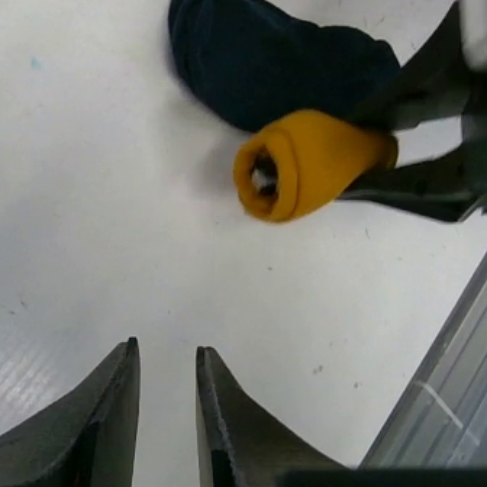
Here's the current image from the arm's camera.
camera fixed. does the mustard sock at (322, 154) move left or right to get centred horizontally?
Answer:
left
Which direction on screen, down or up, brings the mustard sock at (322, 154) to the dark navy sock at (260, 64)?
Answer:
up
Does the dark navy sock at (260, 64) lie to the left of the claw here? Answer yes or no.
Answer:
no
